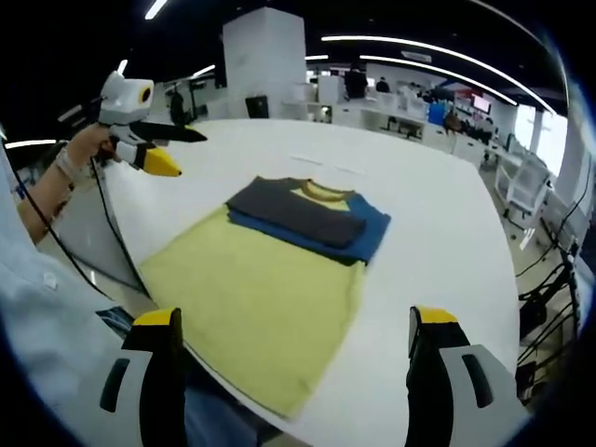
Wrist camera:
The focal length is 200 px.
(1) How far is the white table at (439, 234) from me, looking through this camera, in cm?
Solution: Estimated at 33.6 centimeters.
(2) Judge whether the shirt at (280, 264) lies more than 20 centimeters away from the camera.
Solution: Yes
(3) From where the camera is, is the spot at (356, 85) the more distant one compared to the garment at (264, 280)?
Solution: Yes
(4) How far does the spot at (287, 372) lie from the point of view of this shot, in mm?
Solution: Estimated at 179 millimeters.
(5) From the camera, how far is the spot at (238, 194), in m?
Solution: Depth: 0.459 meters.
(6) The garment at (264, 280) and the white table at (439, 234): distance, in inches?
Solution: Best guess: 14.1 inches.
